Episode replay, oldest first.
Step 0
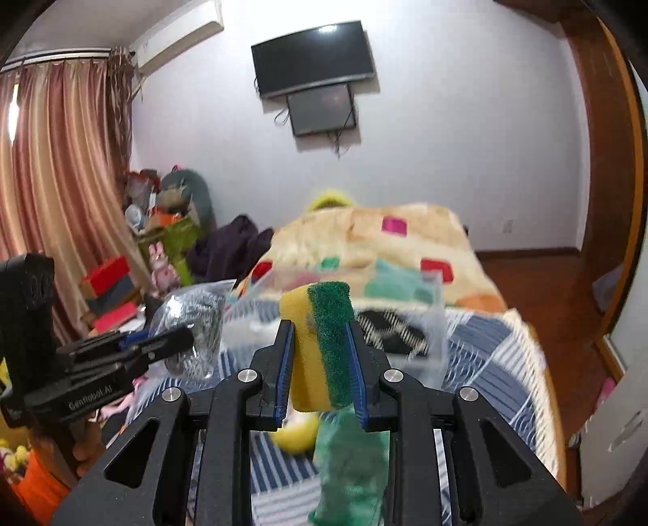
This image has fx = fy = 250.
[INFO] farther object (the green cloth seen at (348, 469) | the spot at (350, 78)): The spot at (350, 78).
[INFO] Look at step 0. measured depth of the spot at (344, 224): 83.4 centimetres.
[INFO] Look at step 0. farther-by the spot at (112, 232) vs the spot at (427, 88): 25.2 centimetres.
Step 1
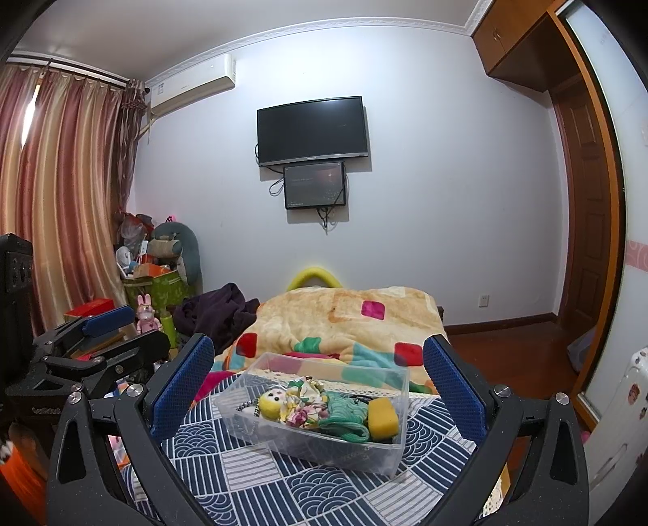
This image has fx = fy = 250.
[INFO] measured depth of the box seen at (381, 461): 22.1 centimetres.
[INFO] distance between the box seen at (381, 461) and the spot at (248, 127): 190.4 centimetres.
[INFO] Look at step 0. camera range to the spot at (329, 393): 10.4 centimetres.
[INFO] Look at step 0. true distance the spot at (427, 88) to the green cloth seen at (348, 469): 169.5 centimetres.
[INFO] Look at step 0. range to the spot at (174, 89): 135.4 centimetres.
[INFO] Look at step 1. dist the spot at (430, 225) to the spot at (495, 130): 94.3 centimetres.
